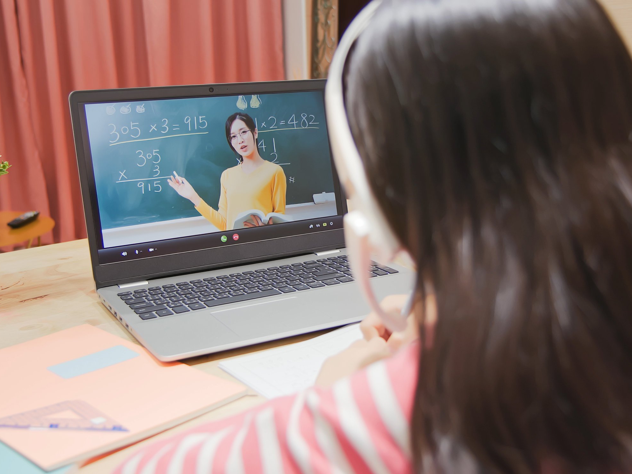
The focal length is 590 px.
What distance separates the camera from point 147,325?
779 mm

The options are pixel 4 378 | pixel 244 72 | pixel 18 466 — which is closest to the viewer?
pixel 18 466

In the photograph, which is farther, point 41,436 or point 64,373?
point 64,373

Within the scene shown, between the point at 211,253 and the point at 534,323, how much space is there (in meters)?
0.78

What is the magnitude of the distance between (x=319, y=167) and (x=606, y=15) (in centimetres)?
78

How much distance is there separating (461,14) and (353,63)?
0.22 ft

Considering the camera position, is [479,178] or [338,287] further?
[338,287]

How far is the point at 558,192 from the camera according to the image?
0.31 metres

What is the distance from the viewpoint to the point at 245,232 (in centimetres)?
105

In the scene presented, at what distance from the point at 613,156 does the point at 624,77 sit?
48mm

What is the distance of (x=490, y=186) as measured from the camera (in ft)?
1.03

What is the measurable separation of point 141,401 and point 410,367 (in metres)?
0.38

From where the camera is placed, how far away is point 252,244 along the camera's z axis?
105 centimetres

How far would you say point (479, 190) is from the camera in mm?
315

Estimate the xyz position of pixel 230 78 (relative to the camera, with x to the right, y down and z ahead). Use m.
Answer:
(-0.39, -0.72, 2.70)

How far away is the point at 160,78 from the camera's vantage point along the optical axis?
2.48 m

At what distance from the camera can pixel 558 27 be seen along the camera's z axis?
32cm

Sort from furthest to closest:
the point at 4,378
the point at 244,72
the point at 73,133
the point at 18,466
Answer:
the point at 244,72 → the point at 73,133 → the point at 4,378 → the point at 18,466

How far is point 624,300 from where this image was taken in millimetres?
307

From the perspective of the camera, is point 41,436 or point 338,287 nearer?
point 41,436

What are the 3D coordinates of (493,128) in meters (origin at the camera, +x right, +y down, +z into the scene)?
(0.09, -0.06, 0.31)

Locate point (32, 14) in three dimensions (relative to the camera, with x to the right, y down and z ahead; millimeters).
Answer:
(-1069, -839, 2223)

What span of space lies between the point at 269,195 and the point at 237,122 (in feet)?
0.46
